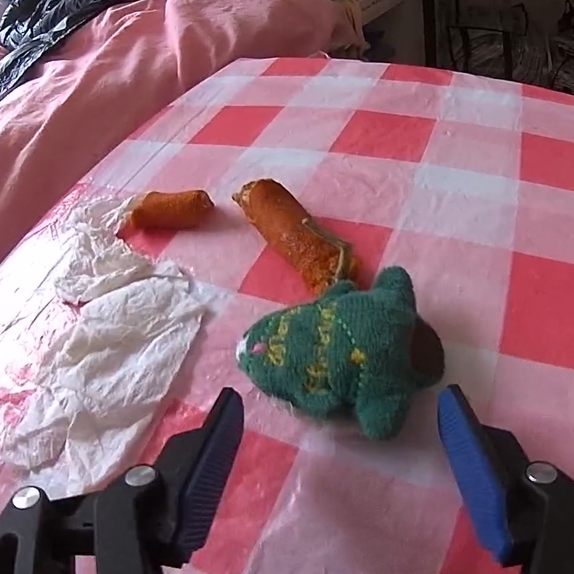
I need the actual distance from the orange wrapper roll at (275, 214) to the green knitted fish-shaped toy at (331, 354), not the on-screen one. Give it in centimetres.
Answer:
8.1 cm
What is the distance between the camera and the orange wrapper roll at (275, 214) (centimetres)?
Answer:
17.8 cm
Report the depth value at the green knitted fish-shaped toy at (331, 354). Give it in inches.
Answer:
4.9 in
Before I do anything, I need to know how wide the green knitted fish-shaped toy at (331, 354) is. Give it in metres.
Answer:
0.052 m
